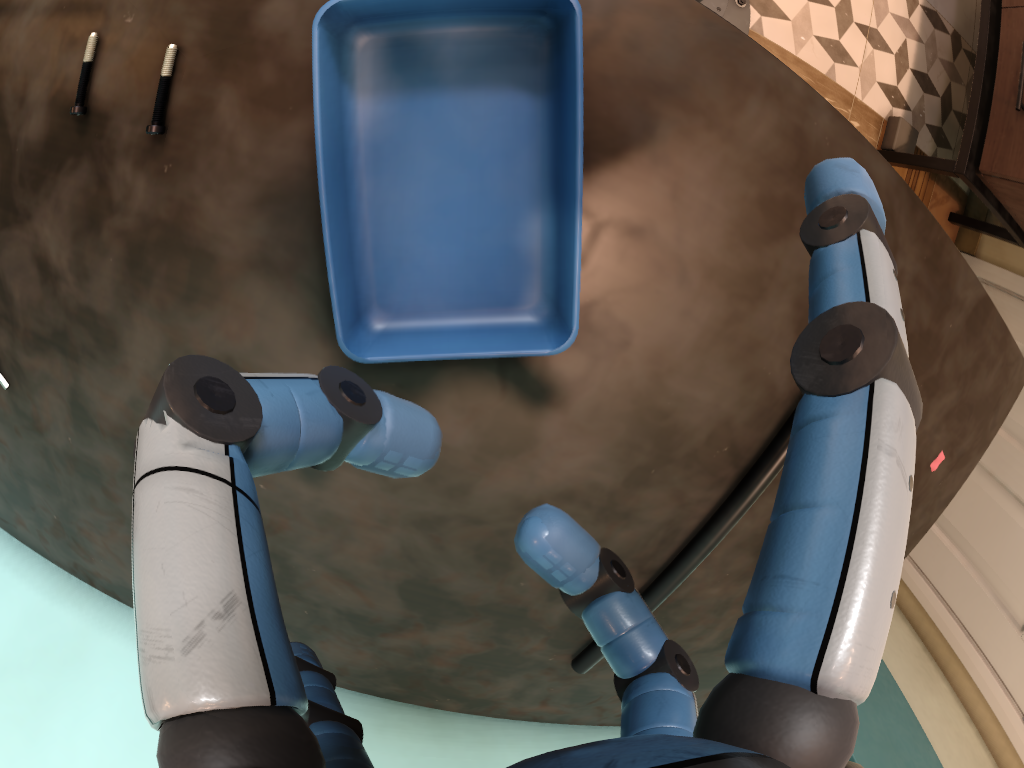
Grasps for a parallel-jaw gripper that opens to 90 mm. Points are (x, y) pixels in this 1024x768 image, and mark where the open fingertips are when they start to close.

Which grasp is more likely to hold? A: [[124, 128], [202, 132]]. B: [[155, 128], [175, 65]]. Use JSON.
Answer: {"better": "A", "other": "too_narrow"}

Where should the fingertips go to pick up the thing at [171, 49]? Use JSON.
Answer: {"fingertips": [[130, 98], [203, 94]]}

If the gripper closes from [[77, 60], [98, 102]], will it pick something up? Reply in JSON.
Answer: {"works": false, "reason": "slips"}

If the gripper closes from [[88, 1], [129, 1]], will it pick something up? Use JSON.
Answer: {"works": false, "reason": "misses"}

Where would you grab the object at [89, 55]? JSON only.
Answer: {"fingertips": [[68, 81], [107, 80]]}

